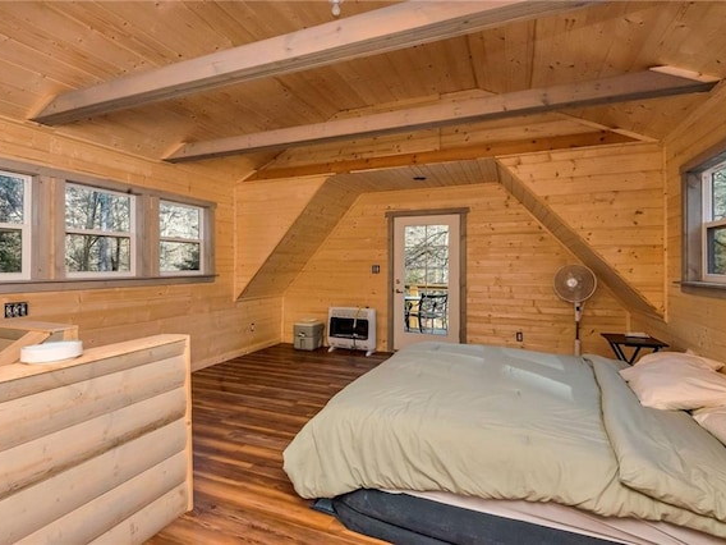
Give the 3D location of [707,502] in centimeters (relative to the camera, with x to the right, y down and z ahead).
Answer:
(121, 81, 140)

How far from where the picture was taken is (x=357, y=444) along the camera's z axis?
1905mm

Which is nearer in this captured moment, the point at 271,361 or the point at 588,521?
the point at 588,521

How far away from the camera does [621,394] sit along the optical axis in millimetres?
2073

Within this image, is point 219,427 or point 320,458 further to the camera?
point 219,427

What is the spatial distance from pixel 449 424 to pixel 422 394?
0.32 m

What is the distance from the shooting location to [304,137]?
12.3 feet

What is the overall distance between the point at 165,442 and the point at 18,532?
0.64 metres

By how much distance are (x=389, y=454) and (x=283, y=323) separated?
4805 mm

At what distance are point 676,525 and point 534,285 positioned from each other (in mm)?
3849

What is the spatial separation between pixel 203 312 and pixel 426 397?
3.62m

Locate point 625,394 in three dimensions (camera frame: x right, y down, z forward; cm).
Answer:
(139, 65, 209)

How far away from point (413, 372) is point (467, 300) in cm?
309

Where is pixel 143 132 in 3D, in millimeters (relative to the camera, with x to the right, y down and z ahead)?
(-2180, -1389, 3729)

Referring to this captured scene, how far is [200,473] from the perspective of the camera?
94.0 inches

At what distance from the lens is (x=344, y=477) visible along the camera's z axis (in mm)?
1924

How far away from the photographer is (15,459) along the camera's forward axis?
1.30m

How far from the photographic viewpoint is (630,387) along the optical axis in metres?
2.28

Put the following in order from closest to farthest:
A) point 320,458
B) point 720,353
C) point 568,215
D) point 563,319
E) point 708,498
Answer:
point 708,498, point 320,458, point 720,353, point 568,215, point 563,319

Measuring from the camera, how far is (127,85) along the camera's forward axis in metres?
2.63

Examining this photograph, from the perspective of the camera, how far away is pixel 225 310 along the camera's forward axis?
17.0 ft

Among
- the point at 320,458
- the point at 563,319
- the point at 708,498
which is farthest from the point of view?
the point at 563,319

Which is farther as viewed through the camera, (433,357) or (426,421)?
(433,357)
